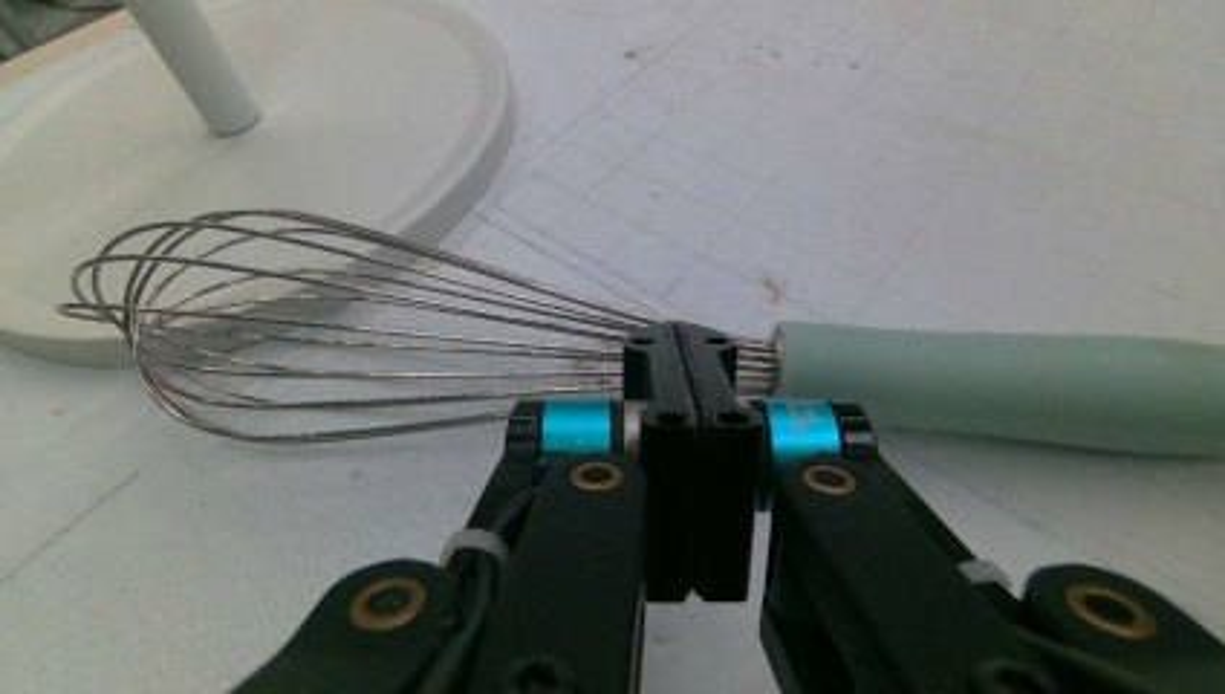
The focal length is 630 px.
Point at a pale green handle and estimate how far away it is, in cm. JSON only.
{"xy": [1107, 394], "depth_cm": 13.2}
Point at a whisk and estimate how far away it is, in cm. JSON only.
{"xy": [316, 331], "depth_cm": 18.8}
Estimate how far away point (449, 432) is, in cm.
16.4
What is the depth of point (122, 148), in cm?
24.0
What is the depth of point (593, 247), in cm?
19.9
